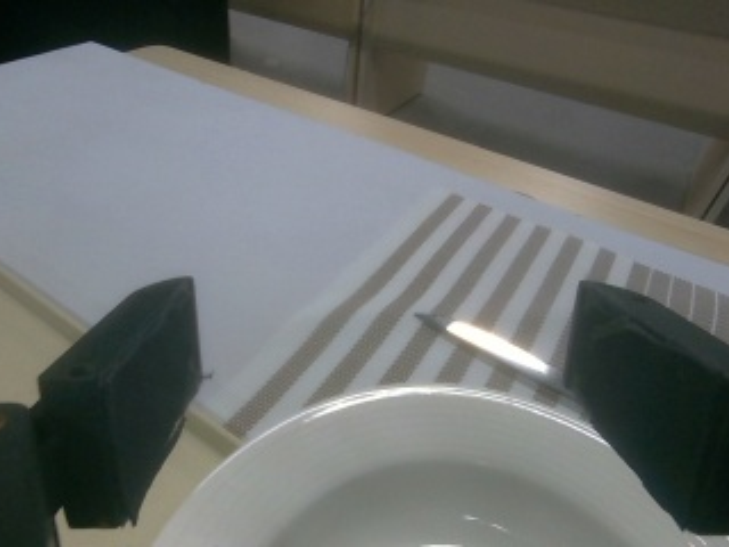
Is distance camera to the point at 547,445 smaller than 0.31 meters? Yes or no? Yes
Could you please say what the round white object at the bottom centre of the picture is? It is a shiny white dish, like a bowl or deep plate.
the depth at the point at 513,525? A rough figure will do. Roughly 0.19 meters
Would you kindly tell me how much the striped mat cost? I'm sorry, but I can't tell its price from the photo.
Estimate how far from the lens the knife blade at 493,343 is. A rough figure will do. Roughly 0.28 meters
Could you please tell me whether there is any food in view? No, there isn't.
